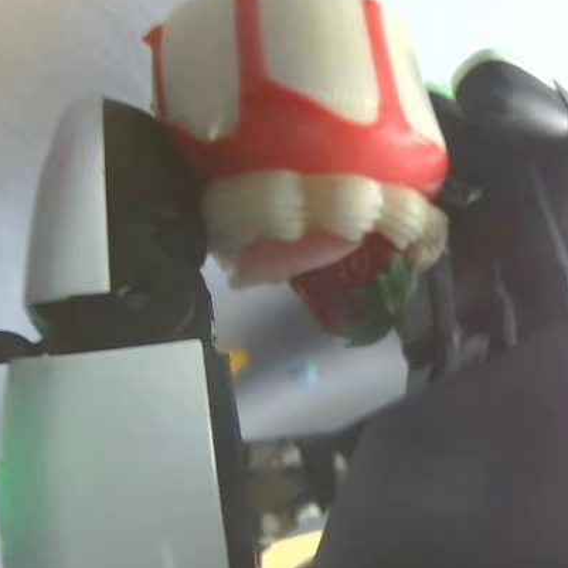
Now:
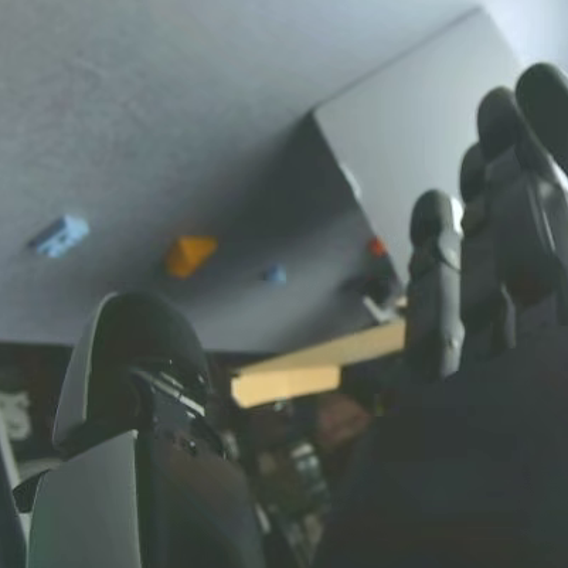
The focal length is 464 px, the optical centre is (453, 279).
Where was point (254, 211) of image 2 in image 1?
[292, 323]
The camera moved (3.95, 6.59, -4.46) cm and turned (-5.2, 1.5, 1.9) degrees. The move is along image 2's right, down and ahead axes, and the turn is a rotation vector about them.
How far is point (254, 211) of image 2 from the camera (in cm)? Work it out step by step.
In image 1: (292, 323)
Lens distortion: small
Without the rotation = (292, 323) rotated by (5.2, -1.5, -1.9) degrees = (280, 287)
Shift in y = 287 - 211 = 76 px
Pixels from centre = 287 - 279 = 8 px
Depth = (focal length × move down - pixels from centre × move ahead) / shift = (464 × 6.59 - 8 × (-4.46)) / 76 = (3057.76 - (-35.68)) / 76 = 3093.44 / 76 = 40.7 cm
